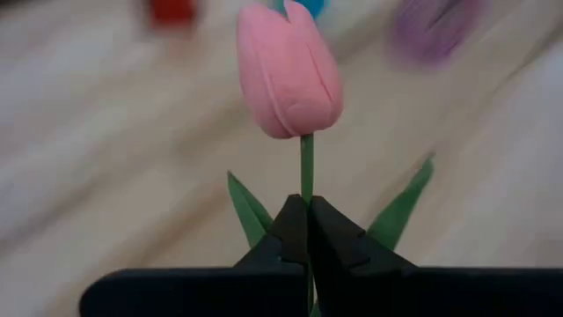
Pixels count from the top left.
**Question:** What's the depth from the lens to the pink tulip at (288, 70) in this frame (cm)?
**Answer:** Looks like 9.0 cm.

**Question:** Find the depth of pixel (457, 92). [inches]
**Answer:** Pixel (457, 92) sits about 10.1 in away.

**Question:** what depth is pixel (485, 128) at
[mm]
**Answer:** Maybe 240 mm.

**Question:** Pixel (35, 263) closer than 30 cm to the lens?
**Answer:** Yes

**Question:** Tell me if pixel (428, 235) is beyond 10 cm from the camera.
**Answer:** Yes

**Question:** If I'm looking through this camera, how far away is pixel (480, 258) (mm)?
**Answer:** Its depth is about 194 mm.

